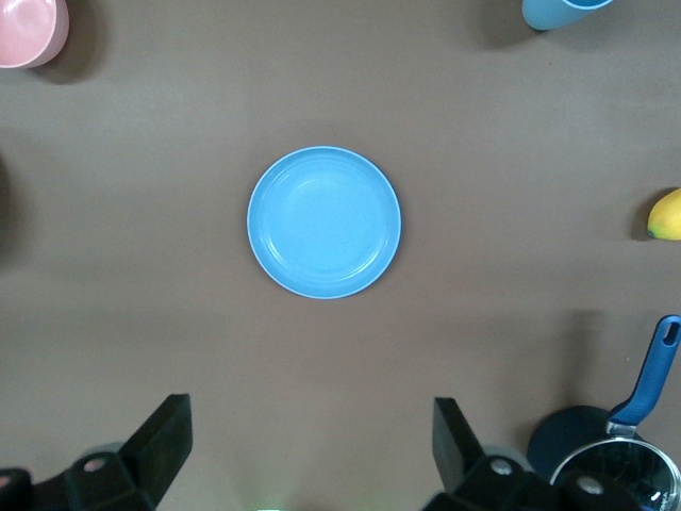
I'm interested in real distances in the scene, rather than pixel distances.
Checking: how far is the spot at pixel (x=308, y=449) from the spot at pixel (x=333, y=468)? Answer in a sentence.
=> The Euclidean distance from the spot at pixel (x=308, y=449) to the spot at pixel (x=333, y=468) measures 5.2cm.
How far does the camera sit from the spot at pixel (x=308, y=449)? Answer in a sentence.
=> The spot at pixel (x=308, y=449) appears at a camera distance of 63.3cm.
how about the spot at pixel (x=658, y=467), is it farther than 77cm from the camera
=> No
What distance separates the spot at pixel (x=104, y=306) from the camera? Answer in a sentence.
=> The depth of the spot at pixel (x=104, y=306) is 59.1cm.
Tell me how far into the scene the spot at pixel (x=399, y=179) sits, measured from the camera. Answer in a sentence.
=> Looking through the camera, the spot at pixel (x=399, y=179) is about 53.8cm away.
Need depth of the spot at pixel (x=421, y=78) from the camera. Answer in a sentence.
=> The spot at pixel (x=421, y=78) sits 51.0cm from the camera.
